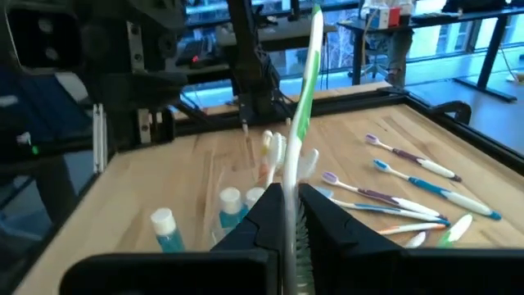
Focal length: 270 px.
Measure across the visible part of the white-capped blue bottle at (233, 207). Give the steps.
True span ≈ 3.0 cm
Endpoints: (219, 214), (242, 203)
Span in the image = √((242 − 219)² + (214 − 203)²) = 25 px
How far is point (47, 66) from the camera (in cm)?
19.7
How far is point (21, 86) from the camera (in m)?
2.149
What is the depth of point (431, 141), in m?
0.517
